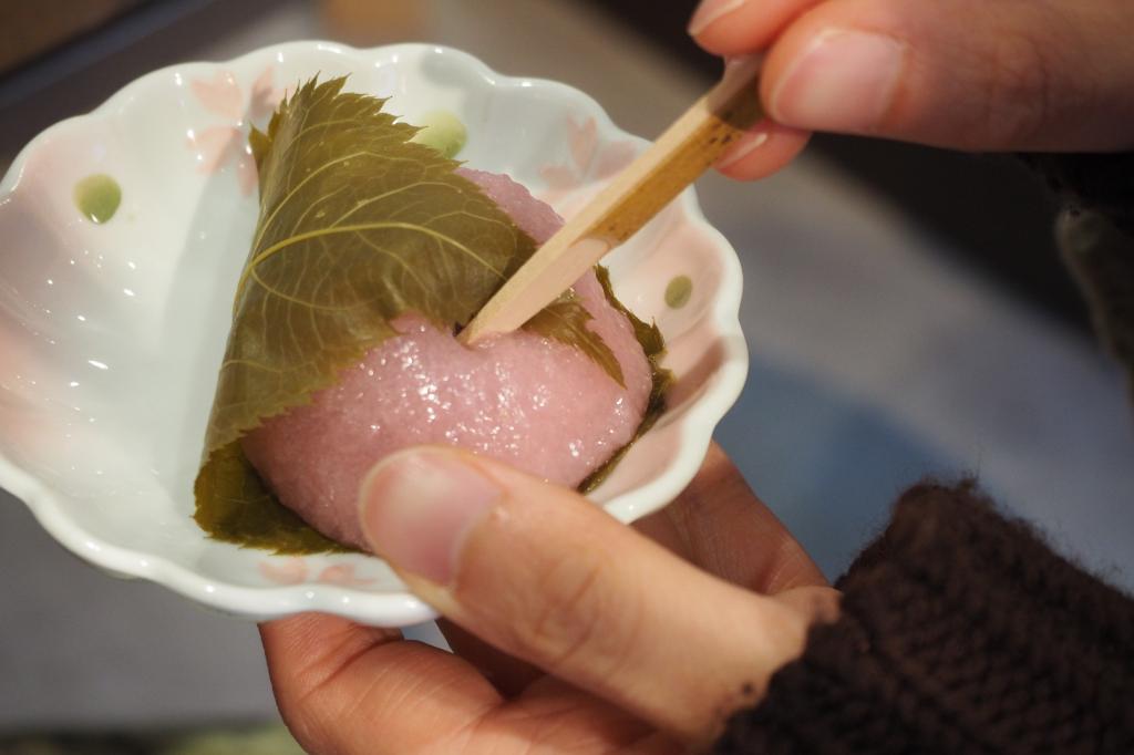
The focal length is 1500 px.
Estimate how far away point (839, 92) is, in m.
0.192
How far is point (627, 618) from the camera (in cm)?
17.8
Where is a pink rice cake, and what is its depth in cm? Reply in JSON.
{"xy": [461, 400], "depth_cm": 20.8}
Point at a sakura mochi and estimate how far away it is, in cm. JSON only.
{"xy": [394, 330], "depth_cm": 20.6}
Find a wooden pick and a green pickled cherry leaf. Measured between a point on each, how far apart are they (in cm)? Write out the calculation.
Wooden pick: at (628, 199), depth ≈ 19.0 cm
Green pickled cherry leaf: at (347, 282), depth ≈ 20.6 cm
Difference in the image plane ≈ 3.9 cm
Depth difference = 20.6 - 19.0 = 1.6 cm
Total distance = √(difference in the image plane² + depth difference²) = √(3.9² + 1.6²) = 4.2 cm
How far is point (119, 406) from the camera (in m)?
0.226
